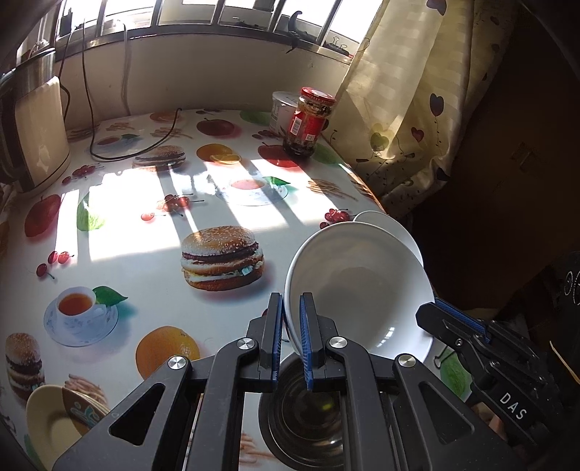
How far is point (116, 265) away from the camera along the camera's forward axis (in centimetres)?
19.1

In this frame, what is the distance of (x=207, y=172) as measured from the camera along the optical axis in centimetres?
31.5

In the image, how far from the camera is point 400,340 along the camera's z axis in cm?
13.8

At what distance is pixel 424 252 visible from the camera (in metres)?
0.900

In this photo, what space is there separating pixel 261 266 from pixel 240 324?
0.073 m

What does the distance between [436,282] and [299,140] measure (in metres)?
0.927

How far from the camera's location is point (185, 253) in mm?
231

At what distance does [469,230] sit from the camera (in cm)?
72.5

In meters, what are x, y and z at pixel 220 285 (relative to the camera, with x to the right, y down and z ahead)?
(-0.070, 0.044, 0.223)

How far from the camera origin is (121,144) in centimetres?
30.0

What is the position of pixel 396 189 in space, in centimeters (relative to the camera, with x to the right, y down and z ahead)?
(30.1, -15.1, 55.8)

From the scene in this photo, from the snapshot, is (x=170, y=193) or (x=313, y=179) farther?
(x=313, y=179)

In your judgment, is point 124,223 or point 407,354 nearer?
point 407,354

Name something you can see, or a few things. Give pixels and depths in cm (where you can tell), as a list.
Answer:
- large white bowl (359, 286): 16.2 cm
- cream plate (58, 420)
- white tub (283, 108): 39.1 cm
- red-lidded jar (308, 123): 35.6 cm

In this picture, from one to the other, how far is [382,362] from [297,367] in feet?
0.444

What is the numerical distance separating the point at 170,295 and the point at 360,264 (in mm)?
181

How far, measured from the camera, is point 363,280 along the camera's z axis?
0.532 feet

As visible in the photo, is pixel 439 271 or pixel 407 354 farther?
pixel 439 271
